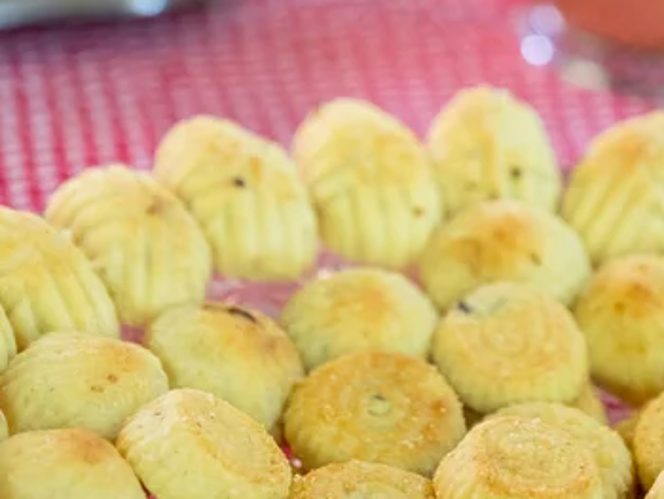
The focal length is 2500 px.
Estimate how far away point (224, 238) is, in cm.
62.2
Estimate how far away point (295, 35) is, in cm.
91.9
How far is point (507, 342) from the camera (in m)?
0.589
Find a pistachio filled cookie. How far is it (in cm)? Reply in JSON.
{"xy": [374, 412], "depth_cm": 56.3}
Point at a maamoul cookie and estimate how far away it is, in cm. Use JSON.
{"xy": [29, 270], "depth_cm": 56.8}
